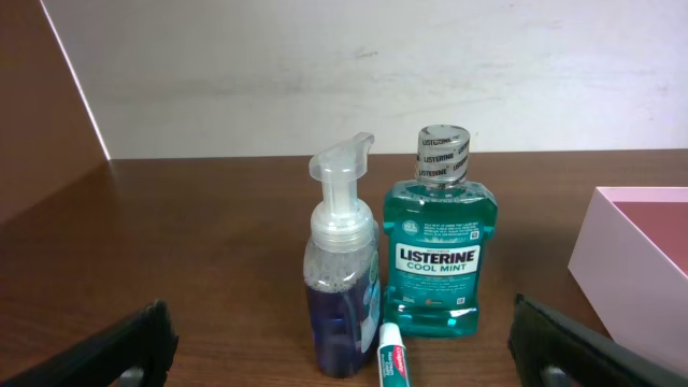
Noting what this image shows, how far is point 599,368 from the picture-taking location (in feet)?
0.207

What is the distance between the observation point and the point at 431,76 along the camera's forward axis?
21.83 inches

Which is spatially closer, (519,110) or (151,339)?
(151,339)

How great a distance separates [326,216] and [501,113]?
0.467 metres

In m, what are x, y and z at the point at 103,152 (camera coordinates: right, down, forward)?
(-0.479, -0.083, 0.687)

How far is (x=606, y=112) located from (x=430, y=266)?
50.5 centimetres

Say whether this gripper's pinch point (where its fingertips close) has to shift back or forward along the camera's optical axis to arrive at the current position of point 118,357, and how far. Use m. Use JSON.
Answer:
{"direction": "back", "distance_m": 0.023}

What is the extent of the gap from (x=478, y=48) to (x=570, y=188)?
9.59 inches

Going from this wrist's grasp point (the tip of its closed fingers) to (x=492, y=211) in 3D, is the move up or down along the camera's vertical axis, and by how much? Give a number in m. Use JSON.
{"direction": "up", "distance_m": 0.023}

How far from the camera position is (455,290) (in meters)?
0.256

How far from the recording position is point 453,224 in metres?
0.225

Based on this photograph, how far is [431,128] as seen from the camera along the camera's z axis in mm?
220

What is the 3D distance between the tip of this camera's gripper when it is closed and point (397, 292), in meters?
0.184

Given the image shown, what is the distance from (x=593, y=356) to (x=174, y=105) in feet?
2.271

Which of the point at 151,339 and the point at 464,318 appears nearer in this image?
the point at 151,339

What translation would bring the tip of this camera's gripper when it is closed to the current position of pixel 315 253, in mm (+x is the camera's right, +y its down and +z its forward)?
(-18, 4, 128)

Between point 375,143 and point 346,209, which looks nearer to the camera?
point 346,209

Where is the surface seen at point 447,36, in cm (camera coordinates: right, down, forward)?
(15.5, -23.8, 52.3)

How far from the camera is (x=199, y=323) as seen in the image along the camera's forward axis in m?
0.317

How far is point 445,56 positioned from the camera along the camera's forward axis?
1.764 ft

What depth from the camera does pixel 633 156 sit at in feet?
1.819

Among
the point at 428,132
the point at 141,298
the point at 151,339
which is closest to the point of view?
the point at 151,339

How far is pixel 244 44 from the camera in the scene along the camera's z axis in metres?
0.562

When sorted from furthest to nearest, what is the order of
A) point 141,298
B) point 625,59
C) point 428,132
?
point 625,59
point 141,298
point 428,132

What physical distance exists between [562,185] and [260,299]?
0.435 m

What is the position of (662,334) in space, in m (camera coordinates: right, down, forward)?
(0.206, 0.091, 0.224)

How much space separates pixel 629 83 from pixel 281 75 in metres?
0.544
